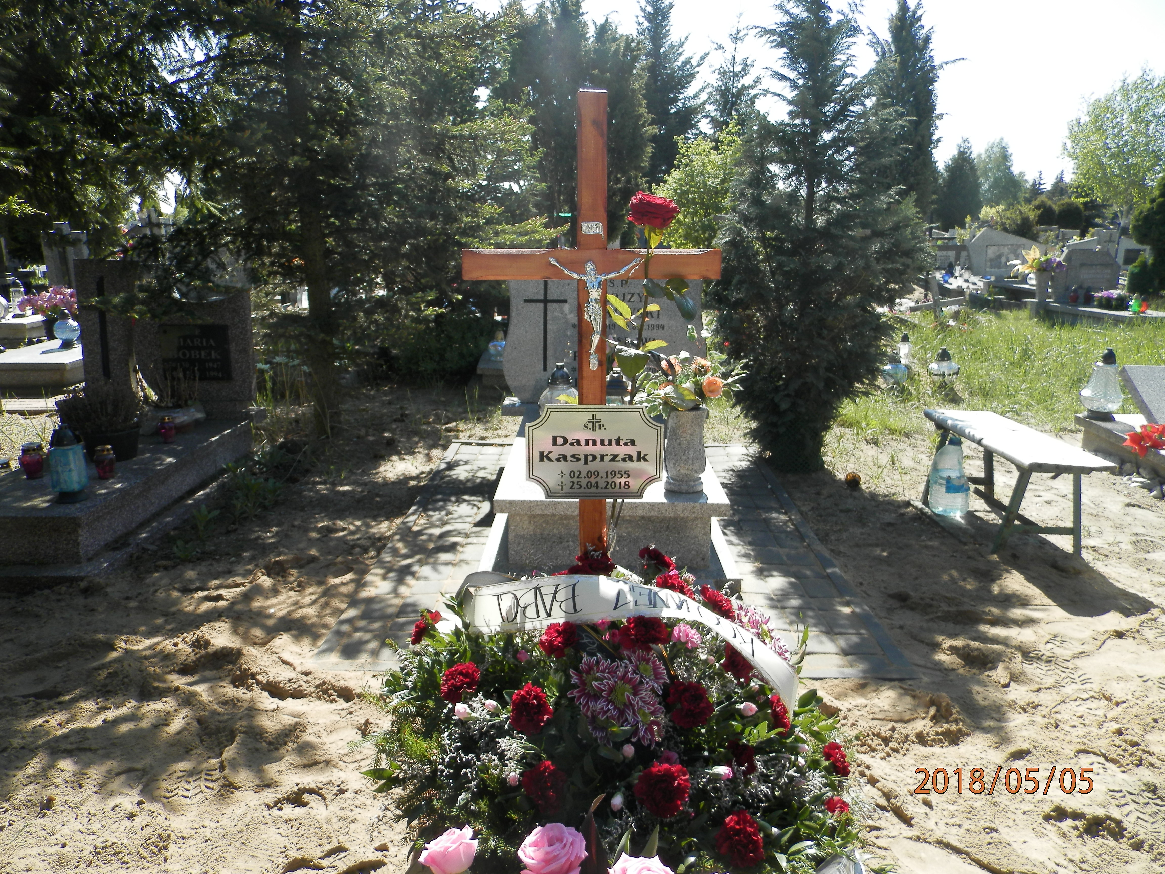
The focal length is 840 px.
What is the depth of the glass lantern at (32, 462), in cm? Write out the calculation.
Edges: (31, 441), (31, 479)
Actual size ≈ 15.7 cm
Size in pixels = 479 - 441 = 38 px
Depth = focal length × actual size / size in pixels = 840 × 15.7 / 38 = 347.1 cm
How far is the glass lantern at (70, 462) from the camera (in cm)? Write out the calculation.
Edges: (61, 420), (66, 503)
Actual size ≈ 31.2 cm
Size in pixels = √((66 - 61)² + (503 - 420)²) = 83 px
Depth = focal length × actual size / size in pixels = 840 × 31.2 / 83 = 315.8 cm
